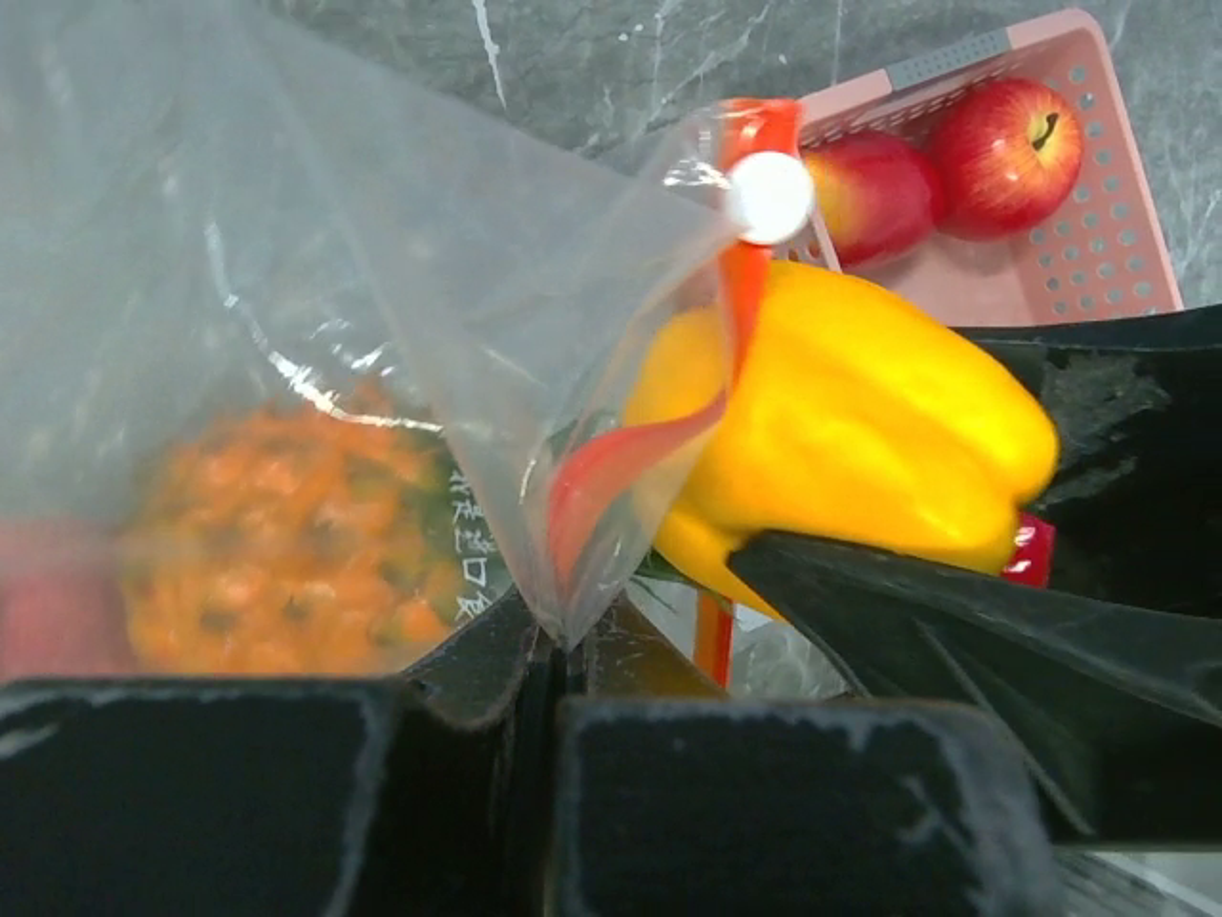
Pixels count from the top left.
grip width for the red apple at column 1007, row 144: 73 millimeters
the red apple at column 1007, row 144 camera depth: 367 millimeters
front-most of the pink basket at column 1096, row 262, the yellow pepper at column 871, row 428: the yellow pepper
